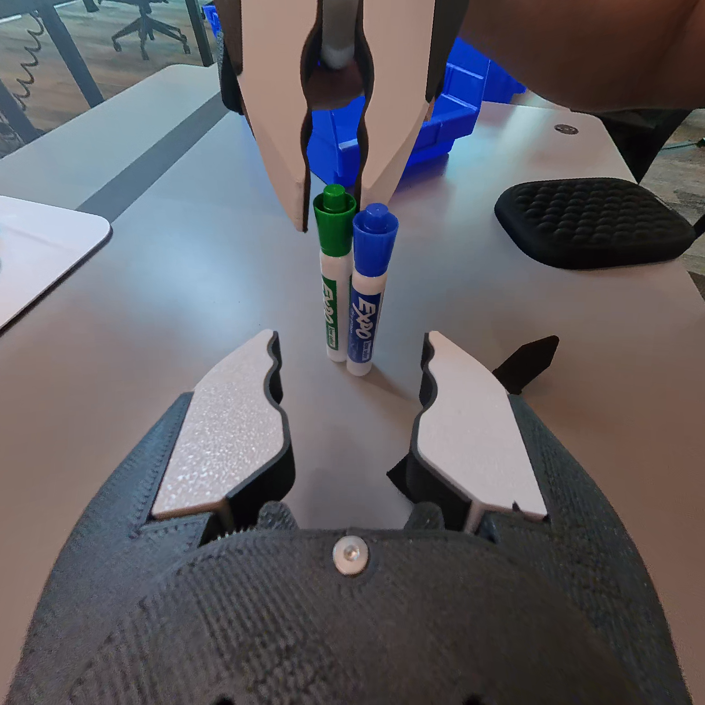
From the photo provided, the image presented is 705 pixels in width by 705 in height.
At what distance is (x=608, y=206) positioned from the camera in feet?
1.005

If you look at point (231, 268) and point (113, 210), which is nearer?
point (231, 268)

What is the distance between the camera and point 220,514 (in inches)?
2.40

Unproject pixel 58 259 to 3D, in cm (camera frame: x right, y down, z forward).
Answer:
(-25.7, -8.1, 25.8)

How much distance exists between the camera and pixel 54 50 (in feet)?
8.685

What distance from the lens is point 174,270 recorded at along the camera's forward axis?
0.263 meters

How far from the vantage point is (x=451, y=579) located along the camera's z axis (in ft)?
0.154

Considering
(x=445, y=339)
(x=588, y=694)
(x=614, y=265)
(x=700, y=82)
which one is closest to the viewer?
(x=588, y=694)

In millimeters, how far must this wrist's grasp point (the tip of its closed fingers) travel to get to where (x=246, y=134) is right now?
417

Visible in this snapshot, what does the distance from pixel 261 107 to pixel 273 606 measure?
0.148m

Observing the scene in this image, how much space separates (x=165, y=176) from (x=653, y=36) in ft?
1.436

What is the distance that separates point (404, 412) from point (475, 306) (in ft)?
0.391

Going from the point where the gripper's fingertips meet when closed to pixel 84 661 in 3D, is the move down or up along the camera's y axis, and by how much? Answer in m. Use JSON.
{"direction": "down", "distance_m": 0.050}

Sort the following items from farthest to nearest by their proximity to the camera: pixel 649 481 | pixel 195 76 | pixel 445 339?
pixel 195 76 → pixel 649 481 → pixel 445 339

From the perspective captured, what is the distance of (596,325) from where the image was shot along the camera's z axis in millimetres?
247

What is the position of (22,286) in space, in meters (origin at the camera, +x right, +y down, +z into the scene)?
(-0.268, -0.054, 0.240)

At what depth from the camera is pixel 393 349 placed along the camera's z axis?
22.7 cm

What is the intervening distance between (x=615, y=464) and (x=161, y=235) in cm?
40.9

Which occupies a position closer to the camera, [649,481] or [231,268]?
[649,481]

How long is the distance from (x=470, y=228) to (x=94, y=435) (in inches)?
14.23

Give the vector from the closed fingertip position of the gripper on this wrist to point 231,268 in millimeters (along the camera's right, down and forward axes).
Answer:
(-108, -67, 122)

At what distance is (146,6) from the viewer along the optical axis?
2.611 metres

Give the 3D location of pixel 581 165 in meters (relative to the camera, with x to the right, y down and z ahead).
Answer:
(0.306, -0.249, 0.395)

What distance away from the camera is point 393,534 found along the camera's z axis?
0.173ft

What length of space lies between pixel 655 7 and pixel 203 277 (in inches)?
13.96

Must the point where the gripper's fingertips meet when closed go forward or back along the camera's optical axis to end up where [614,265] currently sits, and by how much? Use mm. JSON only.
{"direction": "forward", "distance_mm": 140}

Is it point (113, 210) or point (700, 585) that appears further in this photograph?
point (113, 210)
